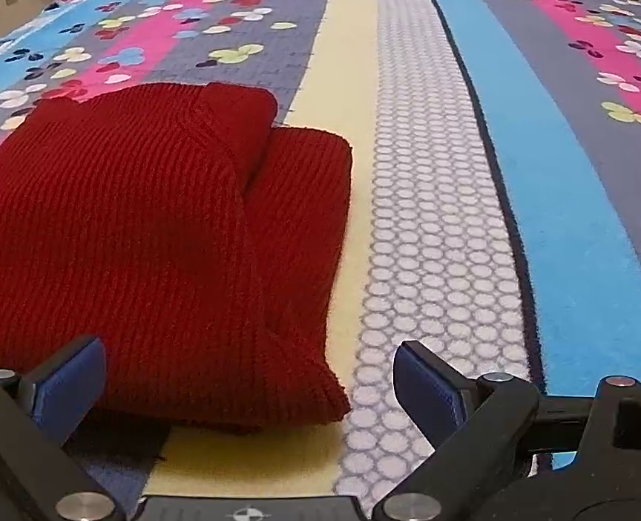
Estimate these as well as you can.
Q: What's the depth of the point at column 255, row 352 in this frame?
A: Approximately 24.6 centimeters.
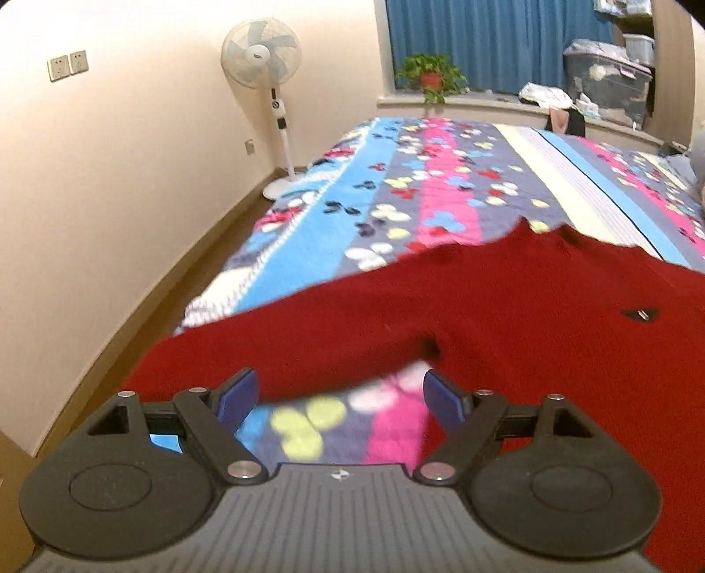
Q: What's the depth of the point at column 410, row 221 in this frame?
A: Approximately 56.3 centimeters.
